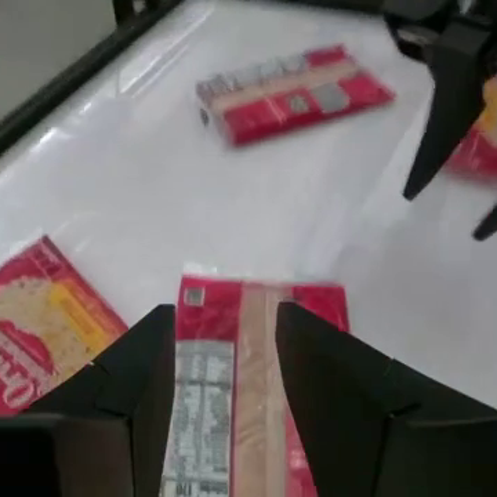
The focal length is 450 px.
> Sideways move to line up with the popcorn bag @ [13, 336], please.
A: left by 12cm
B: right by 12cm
A
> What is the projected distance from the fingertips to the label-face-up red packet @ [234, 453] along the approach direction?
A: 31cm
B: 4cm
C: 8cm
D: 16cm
C
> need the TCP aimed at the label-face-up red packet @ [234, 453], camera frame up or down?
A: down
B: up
A
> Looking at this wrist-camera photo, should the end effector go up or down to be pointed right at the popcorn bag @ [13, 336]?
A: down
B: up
A
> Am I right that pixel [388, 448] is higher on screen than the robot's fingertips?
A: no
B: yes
A
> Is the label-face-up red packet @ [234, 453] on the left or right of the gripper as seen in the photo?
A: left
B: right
B
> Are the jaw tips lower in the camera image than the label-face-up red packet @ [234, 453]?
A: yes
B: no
B
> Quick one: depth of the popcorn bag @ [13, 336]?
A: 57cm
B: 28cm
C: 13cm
B
